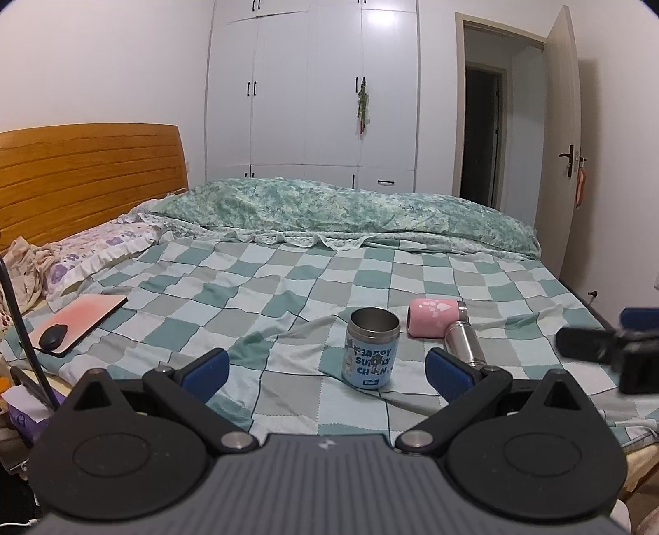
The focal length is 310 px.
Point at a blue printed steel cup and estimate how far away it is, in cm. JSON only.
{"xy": [373, 354], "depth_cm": 42.2}
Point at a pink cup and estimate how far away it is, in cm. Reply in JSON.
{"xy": [433, 317], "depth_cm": 56.3}
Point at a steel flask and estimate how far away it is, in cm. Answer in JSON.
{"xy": [463, 344], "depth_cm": 49.1}
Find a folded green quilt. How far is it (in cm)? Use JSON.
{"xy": [350, 210], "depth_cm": 119.9}
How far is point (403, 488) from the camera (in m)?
0.05
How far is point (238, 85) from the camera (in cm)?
204.7
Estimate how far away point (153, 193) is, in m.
1.60
